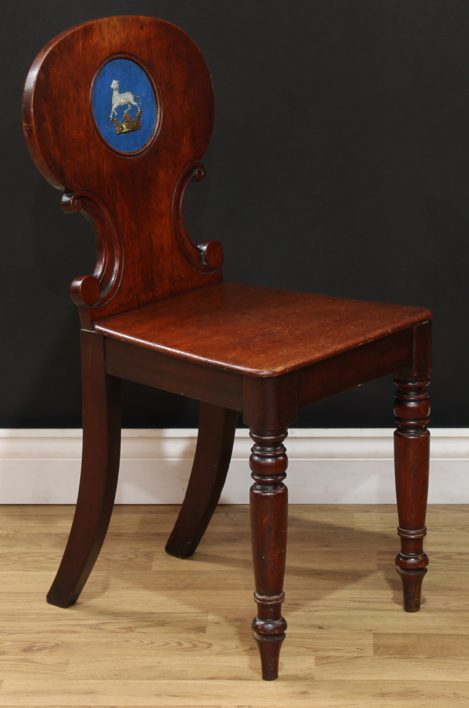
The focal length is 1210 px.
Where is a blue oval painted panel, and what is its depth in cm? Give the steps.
Location: (124, 105)
Endpoints: (118, 59), (131, 154)
Size in pixels = sqrt((131 - 118)**2 + (154 - 59)**2) = 96 px
Real size ~ 14.0 cm
Distance from the camera = focal length * real size / size in pixels = 1210 * 14.0 / 96 = 176.5 cm
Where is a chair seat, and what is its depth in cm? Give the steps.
Location: (258, 328)
Endpoints: (94, 328), (429, 316)
Size in pixels = sqrt((429 - 94)**2 + (328 - 316)**2) = 335 px
Real size ~ 46.8 cm
Distance from the camera = focal length * real size / size in pixels = 1210 * 46.8 / 335 = 169.0 cm
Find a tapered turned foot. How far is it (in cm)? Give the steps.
Location: (268, 543)
Endpoints: (268, 431), (271, 680)
Size in pixels = sqrt((271 - 268)**2 + (680 - 431)**2) = 249 px
Real size ~ 33.2 cm
Distance from the camera = focal length * real size / size in pixels = 1210 * 33.2 / 249 = 161.3 cm
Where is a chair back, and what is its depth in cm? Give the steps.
Location: (125, 154)
Endpoints: (106, 18), (144, 304)
Size in pixels = sqrt((144 - 106)**2 + (304 - 18)**2) = 289 px
Real size ~ 42.6 cm
Distance from the camera = focal length * real size / size in pixels = 1210 * 42.6 / 289 = 178.4 cm
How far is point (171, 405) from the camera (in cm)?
221.1
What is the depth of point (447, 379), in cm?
216.9
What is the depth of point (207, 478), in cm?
198.6
